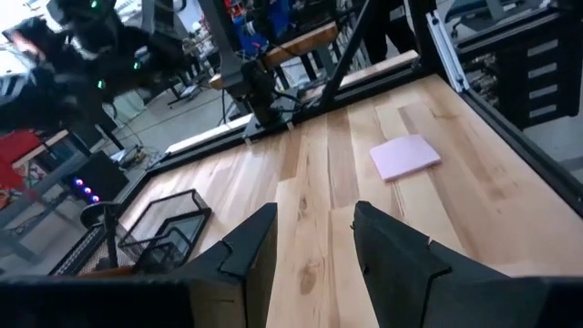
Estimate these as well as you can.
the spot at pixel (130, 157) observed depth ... 398.6 cm
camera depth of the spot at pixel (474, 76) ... 58.4 cm
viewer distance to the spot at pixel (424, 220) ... 32.1 cm
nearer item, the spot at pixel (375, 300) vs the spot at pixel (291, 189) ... The spot at pixel (375, 300)
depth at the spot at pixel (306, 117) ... 66.5 cm
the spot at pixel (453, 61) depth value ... 50.6 cm
